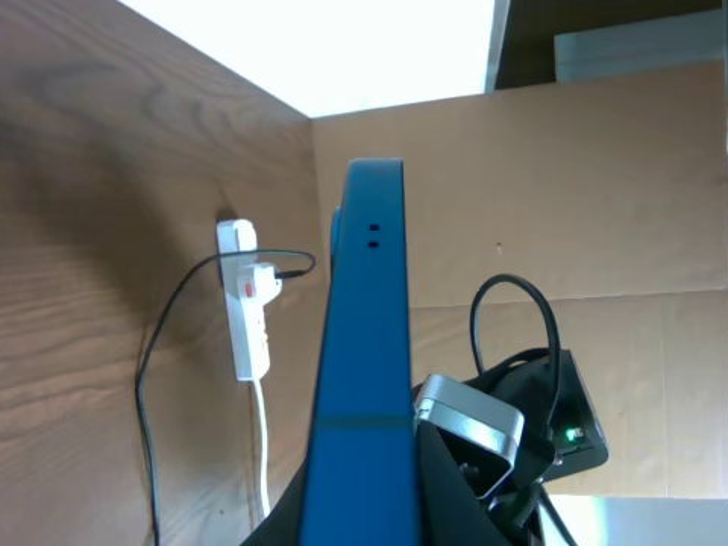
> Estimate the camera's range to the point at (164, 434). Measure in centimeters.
49.0 cm.
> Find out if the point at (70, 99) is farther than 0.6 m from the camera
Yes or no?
no
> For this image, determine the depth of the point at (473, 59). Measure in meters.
0.759 m, roughly.
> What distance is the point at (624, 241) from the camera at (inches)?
34.7 in from the camera.
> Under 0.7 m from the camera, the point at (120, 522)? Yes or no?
yes
